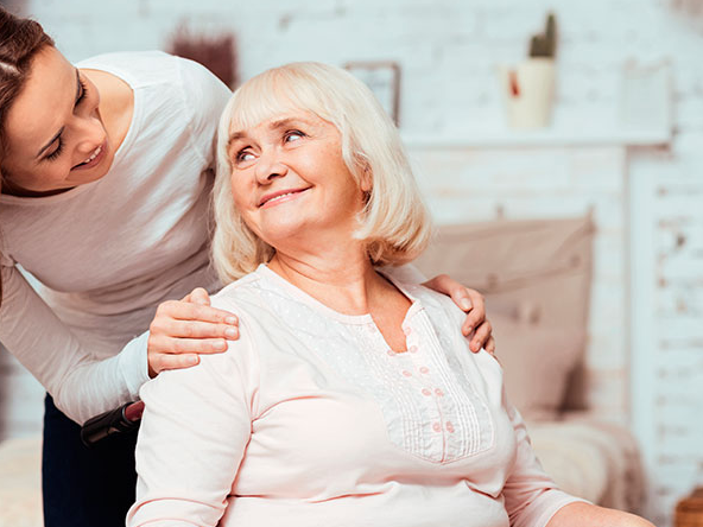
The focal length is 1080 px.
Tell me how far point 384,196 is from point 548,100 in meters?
2.25

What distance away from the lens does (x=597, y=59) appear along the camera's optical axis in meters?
3.70

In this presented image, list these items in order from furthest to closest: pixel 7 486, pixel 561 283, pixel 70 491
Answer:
pixel 561 283 → pixel 7 486 → pixel 70 491

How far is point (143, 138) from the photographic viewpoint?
1.66 m

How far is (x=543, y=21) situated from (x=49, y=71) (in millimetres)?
2626

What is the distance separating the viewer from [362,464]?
129 cm

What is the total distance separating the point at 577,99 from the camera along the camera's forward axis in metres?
3.72

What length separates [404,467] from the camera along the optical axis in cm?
131

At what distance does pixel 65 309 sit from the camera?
1.89m

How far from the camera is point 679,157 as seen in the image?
12.0 ft

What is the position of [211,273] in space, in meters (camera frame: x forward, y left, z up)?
(1.83, 0.24, -0.02)

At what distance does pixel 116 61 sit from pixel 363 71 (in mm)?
2175

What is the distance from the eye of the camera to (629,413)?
3679 millimetres

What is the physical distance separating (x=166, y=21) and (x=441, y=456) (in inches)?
118

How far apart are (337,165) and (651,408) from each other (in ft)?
8.16

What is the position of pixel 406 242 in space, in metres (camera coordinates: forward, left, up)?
(1.61, -0.08, 0.03)

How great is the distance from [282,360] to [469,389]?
0.92 feet

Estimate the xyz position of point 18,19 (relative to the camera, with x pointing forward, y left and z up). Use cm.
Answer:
(145, 45, 33)

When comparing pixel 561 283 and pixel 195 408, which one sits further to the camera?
pixel 561 283

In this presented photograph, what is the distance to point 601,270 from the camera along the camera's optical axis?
3.65 m

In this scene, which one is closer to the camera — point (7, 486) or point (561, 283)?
point (7, 486)

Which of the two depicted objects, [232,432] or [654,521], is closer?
[232,432]

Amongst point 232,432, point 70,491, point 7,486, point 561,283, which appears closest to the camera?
point 232,432
